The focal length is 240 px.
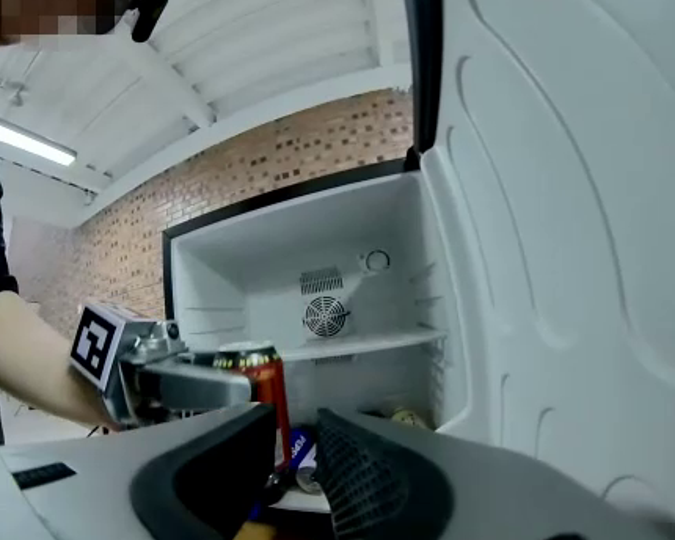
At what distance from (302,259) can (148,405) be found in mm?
400

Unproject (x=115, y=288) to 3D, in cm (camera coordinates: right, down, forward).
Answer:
(-191.5, 11.9, 153.9)

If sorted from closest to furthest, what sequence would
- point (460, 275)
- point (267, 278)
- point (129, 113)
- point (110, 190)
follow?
point (460, 275), point (267, 278), point (129, 113), point (110, 190)

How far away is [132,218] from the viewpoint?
162.8cm

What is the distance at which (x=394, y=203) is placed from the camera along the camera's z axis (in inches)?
13.61

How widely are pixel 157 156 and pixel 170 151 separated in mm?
162

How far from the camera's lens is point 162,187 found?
64.12 inches

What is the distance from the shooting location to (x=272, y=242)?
413 millimetres

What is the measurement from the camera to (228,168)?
1551 mm

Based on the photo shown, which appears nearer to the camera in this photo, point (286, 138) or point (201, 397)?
point (201, 397)

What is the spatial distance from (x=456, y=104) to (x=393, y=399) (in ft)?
1.536

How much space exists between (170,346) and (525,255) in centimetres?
27.8

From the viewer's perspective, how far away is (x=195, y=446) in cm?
5.3

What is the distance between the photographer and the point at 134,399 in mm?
131

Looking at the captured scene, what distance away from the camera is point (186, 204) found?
1551mm

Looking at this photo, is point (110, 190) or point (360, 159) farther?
point (110, 190)

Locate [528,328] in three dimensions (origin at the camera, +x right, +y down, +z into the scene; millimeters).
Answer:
(113, 32, 120)

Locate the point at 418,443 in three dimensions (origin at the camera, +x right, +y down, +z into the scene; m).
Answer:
(0.028, 0.056, 0.065)

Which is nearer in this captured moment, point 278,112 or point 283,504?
point 283,504

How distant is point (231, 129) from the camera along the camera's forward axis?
1.622 meters

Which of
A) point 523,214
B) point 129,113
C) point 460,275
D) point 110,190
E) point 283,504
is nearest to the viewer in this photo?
point 523,214

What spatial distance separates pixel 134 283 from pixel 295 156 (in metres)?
1.607

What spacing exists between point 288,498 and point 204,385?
264 mm
